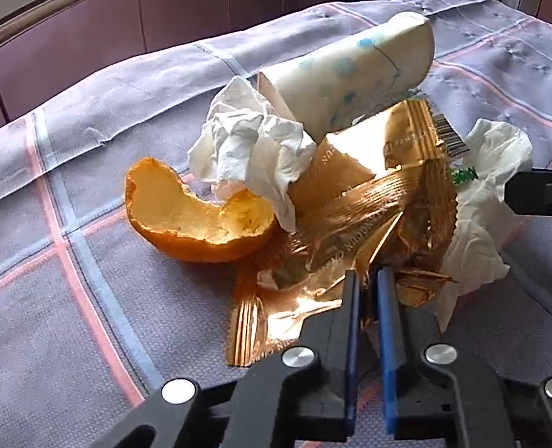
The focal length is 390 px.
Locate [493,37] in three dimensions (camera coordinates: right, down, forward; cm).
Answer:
(25.1, -22.2, 36.8)

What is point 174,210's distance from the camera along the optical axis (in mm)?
181

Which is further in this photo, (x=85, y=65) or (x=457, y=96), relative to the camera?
(x=85, y=65)

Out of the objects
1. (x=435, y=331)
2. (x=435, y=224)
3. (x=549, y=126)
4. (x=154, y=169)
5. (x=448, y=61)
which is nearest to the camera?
(x=435, y=331)

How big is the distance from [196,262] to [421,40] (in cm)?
16.0

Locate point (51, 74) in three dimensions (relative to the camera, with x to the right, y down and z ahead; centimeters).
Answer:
(-38.5, -22.3, 52.8)

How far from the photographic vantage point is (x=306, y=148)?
14.2 centimetres

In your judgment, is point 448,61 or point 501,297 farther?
point 448,61

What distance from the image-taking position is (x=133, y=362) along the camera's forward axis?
14.8 centimetres

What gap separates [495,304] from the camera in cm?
15.5

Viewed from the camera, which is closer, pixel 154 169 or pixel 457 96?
pixel 154 169

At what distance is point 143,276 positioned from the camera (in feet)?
0.580

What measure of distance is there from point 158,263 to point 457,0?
526 millimetres

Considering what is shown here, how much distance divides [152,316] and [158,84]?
0.186 m

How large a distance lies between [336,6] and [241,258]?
13.63 inches

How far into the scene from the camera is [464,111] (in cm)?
25.8

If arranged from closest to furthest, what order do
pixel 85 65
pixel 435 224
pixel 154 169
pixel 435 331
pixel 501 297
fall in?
pixel 435 331, pixel 435 224, pixel 501 297, pixel 154 169, pixel 85 65

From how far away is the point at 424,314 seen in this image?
96 millimetres

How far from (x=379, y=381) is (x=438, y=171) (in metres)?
0.083

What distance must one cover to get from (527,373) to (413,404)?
10.2 centimetres

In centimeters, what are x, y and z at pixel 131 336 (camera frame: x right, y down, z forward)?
(-6.4, 4.9, 15.6)

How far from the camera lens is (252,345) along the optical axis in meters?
0.148

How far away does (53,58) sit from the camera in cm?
51.8
